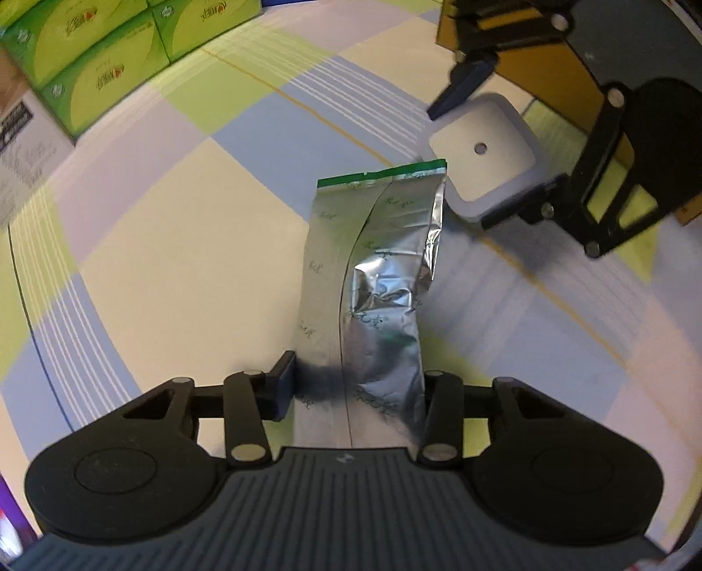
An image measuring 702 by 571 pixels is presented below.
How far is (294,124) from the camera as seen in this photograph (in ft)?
0.771

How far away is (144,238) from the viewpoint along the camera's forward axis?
0.203 metres

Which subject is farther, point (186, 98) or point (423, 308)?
point (186, 98)

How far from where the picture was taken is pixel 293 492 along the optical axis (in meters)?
0.050

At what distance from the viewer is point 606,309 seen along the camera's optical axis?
0.184m

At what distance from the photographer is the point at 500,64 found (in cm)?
25.2

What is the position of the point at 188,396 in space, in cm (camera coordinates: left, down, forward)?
(4.5, 3.3, 8.2)

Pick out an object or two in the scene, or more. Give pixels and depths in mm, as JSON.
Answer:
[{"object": "brown cardboard box", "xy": [522, 66], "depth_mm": 236}, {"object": "checked cloth", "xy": [184, 229], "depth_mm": 205}]

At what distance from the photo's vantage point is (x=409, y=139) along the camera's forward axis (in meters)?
0.230

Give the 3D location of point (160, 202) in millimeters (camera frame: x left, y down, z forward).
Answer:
(138, -58, 213)

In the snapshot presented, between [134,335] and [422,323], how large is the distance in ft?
0.597

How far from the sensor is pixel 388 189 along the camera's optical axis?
13.3cm

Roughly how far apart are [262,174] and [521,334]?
0.668ft

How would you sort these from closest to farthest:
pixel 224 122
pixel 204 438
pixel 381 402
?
pixel 381 402, pixel 204 438, pixel 224 122

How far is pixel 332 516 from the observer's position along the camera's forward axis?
4.4 cm

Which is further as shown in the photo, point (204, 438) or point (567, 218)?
point (204, 438)

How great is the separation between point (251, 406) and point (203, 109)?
26.8 centimetres

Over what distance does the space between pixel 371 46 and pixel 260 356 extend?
30.7cm
